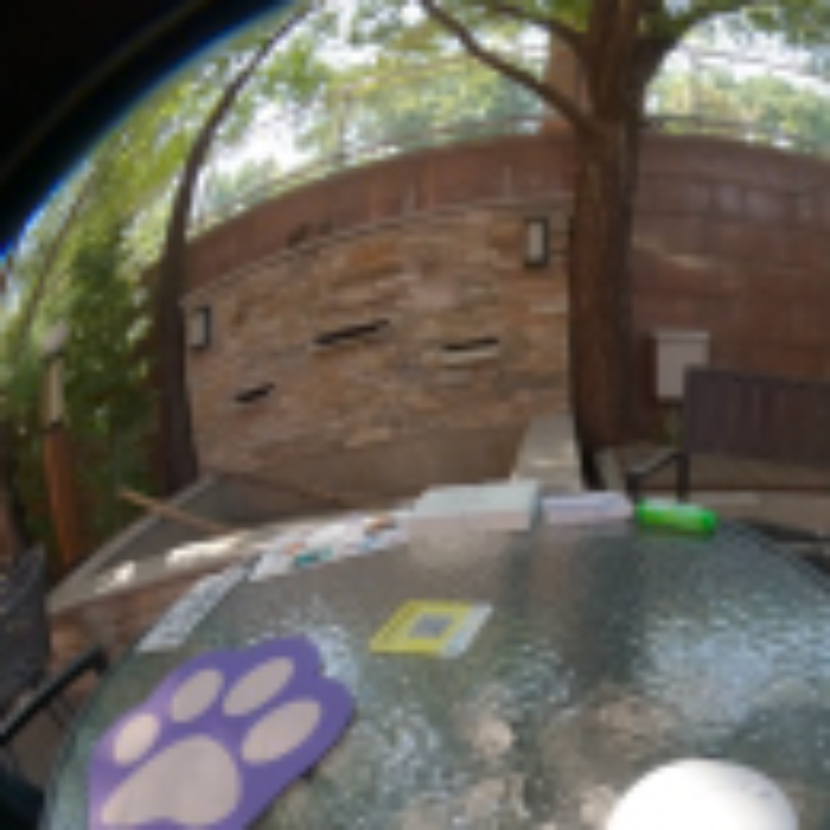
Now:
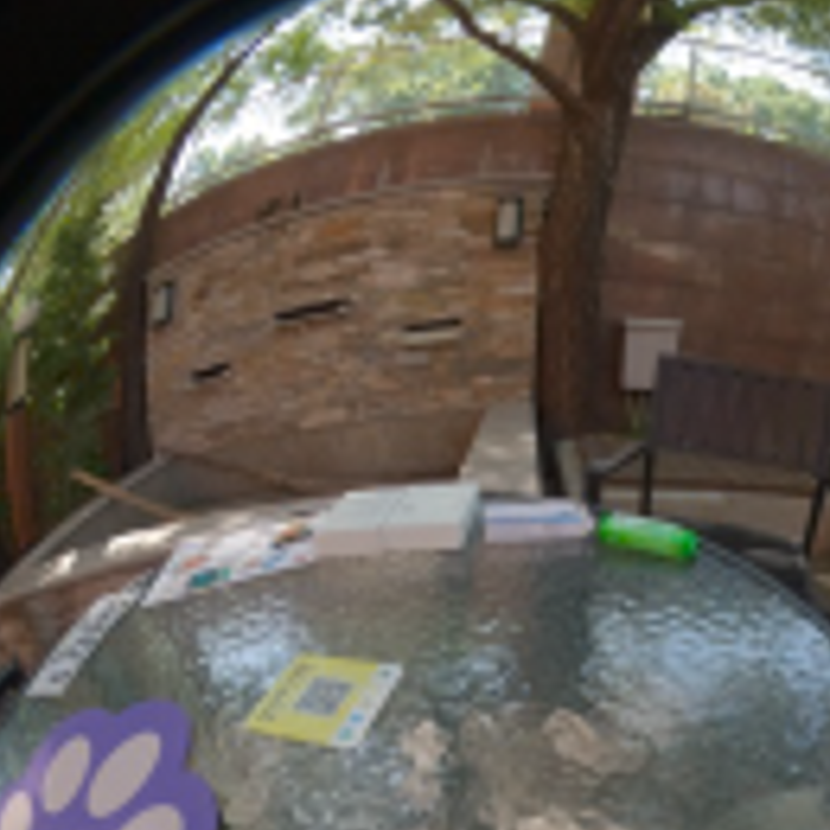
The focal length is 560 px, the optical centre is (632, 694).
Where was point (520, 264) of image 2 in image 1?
[550, 283]
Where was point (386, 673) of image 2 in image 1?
[479, 609]
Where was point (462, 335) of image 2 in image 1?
[500, 353]
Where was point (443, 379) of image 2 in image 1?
[484, 397]
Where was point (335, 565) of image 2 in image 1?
[424, 544]
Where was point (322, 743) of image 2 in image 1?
[434, 654]
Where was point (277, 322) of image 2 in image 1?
[317, 346]
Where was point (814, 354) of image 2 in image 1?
out of view
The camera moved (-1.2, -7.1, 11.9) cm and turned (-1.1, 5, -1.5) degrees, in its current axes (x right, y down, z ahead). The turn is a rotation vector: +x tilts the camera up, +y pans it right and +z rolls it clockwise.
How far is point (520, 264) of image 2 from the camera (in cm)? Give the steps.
Same point in image 1: (550, 283)
Lens distortion: too large to triangulate
Depth by eye ≈ 224.1 cm
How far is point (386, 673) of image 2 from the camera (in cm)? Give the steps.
Same point in image 1: (479, 609)
Lens distortion: too large to triangulate
Depth by eye ≈ 34.1 cm
